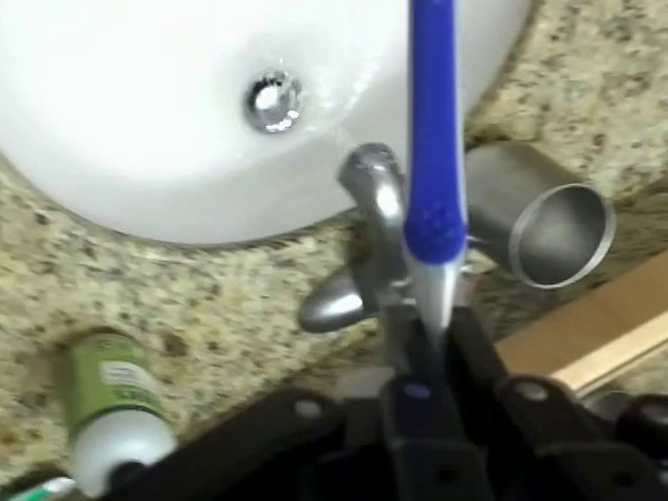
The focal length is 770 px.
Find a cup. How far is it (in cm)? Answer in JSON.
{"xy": [518, 193], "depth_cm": 54.4}
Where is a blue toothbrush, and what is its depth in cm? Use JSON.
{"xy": [434, 78], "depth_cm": 15.5}
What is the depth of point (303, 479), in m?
0.114
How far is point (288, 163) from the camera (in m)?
0.596
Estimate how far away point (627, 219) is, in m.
0.648
